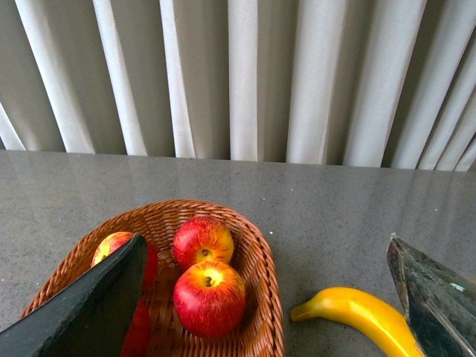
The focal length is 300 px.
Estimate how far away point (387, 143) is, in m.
0.662
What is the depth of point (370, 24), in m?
0.545
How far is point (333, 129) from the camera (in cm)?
65.2
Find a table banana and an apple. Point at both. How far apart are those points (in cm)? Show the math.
Table banana: pixel (351, 306), depth ≈ 32.7 cm
Apple: pixel (209, 291), depth ≈ 27.3 cm
Difference across the image ≈ 15.7 cm
Depth difference = 32.7 - 27.3 = 5.4 cm
Straight-line distance = sqrt(difference across the image^2 + depth difference^2) = sqrt(15.7^2 + 5.4^2) = 16.6 cm
